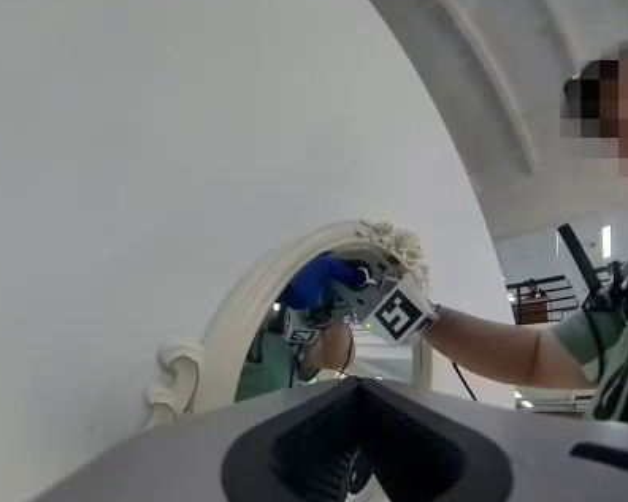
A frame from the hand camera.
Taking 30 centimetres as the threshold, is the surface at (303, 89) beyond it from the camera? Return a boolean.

true

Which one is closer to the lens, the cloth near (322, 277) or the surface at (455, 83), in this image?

the cloth near (322, 277)

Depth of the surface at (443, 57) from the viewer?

about 338.0 centimetres

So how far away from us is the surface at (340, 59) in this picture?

about 70.8 centimetres

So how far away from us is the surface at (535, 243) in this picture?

about 417.2 centimetres

